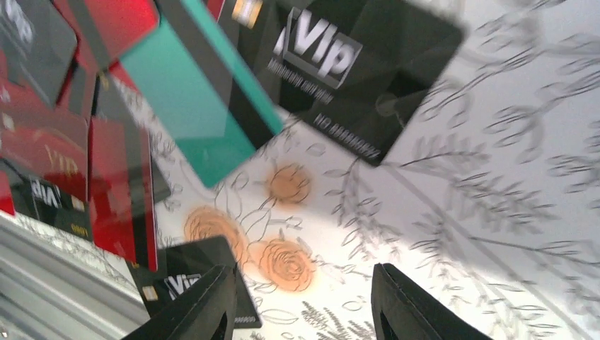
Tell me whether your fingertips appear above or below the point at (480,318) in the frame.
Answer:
Above
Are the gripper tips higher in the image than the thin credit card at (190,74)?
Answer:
No
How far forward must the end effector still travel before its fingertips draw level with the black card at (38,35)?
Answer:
Around 4.0 inches
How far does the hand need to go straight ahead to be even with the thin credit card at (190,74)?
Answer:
Around 2.6 inches
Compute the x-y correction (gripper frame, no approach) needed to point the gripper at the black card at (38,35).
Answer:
Left: 5.7 inches, up: 2.7 inches
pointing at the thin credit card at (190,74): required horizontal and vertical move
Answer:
Left: 2.1 inches, up: 2.1 inches
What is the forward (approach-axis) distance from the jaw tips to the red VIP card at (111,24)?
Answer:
Around 3.3 inches
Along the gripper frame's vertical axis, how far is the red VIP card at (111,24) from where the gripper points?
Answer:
Up: 2.9 inches
